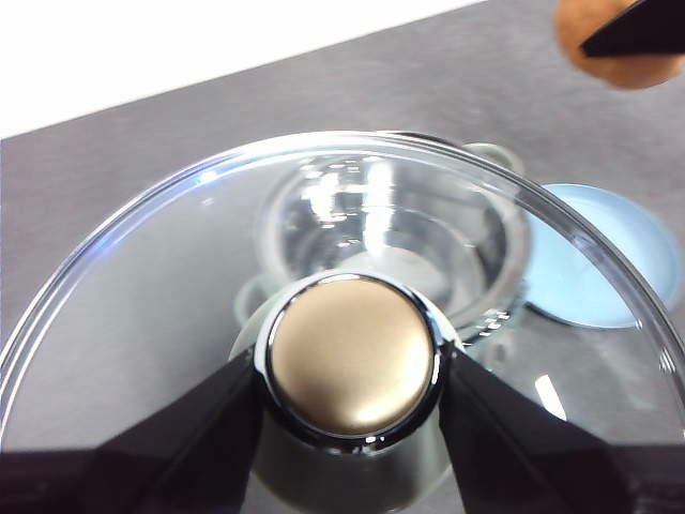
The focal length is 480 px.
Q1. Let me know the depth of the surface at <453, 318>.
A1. 375 mm

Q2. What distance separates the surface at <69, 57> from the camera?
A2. 704 mm

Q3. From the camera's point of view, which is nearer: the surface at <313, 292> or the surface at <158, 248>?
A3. the surface at <313, 292>

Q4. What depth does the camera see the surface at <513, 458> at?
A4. 81 mm

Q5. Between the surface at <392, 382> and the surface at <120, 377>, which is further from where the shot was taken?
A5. the surface at <120, 377>

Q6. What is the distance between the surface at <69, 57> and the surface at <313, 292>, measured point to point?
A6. 770 mm

